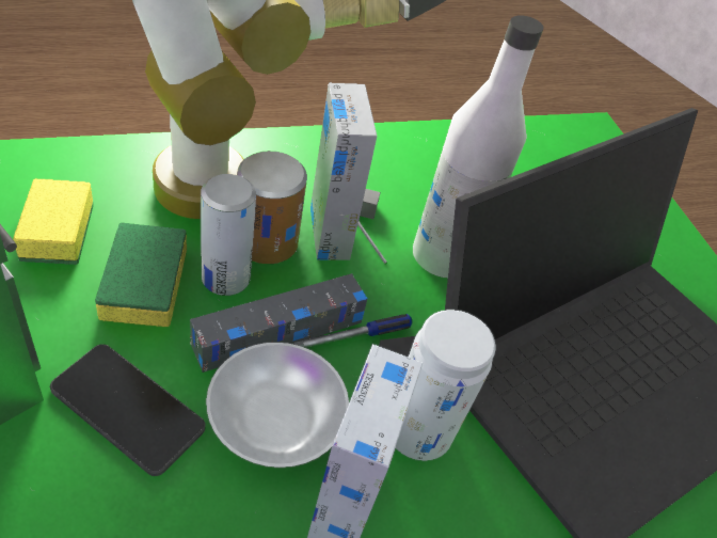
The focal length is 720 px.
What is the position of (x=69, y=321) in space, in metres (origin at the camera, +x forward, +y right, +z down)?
(0.721, -0.293, 0.054)

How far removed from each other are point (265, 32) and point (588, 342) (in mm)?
483

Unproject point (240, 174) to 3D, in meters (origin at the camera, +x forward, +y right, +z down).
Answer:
(0.745, -0.123, -0.098)

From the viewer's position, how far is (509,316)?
761 mm

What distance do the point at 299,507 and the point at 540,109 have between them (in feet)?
7.211

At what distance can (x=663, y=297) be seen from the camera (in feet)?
2.825

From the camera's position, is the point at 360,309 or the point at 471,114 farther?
the point at 360,309

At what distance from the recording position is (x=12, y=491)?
0.600 metres

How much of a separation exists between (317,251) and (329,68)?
1.852 metres

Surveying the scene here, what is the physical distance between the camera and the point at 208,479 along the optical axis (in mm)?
636

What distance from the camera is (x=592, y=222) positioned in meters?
0.765

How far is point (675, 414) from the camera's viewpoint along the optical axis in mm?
751

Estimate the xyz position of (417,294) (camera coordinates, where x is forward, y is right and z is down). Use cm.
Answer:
(82.0, 6.6, 2.8)

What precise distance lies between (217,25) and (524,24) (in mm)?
352

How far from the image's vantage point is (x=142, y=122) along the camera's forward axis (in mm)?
2201

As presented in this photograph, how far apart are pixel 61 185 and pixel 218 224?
231mm

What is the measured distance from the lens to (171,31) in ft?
2.196

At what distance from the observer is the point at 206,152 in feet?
2.613

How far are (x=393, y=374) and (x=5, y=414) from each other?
360mm
